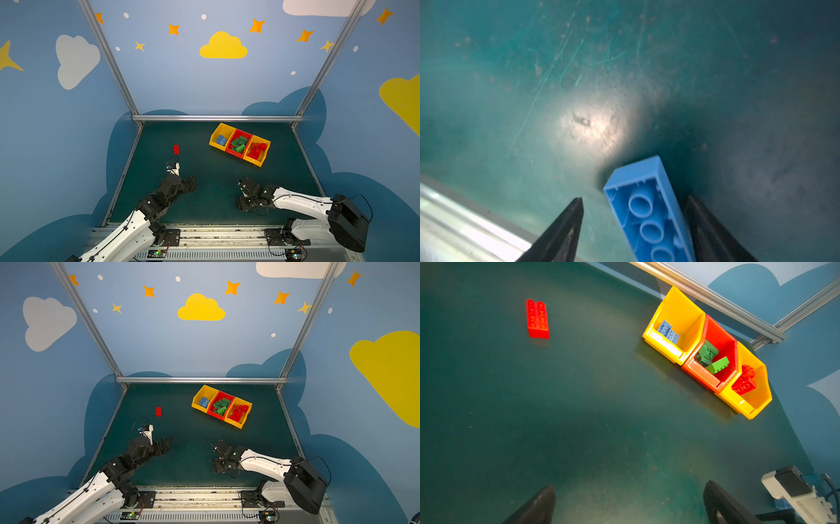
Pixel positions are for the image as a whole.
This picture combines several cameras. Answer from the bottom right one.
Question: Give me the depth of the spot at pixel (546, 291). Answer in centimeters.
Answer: Around 31.8 centimeters

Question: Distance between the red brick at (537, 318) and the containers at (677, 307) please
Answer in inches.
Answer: Around 14.5 inches

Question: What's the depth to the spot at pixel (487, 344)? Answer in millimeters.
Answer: Around 231 millimeters

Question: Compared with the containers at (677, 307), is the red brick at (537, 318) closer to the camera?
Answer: Yes

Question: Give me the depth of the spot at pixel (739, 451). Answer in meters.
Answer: Around 0.377 meters

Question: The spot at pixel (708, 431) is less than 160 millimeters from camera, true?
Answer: No

